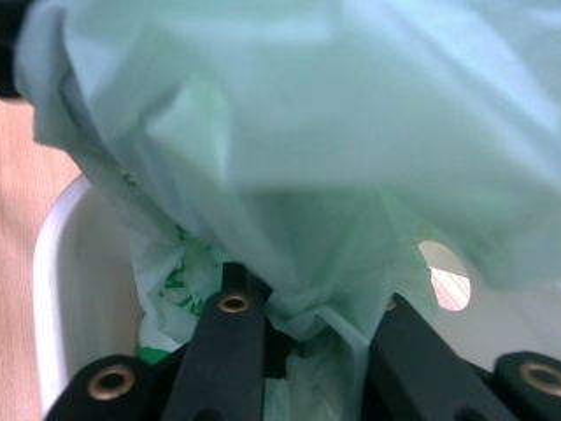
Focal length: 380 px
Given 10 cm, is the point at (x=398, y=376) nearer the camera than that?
Yes
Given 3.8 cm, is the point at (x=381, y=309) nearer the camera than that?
No
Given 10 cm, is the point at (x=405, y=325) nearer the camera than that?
Yes
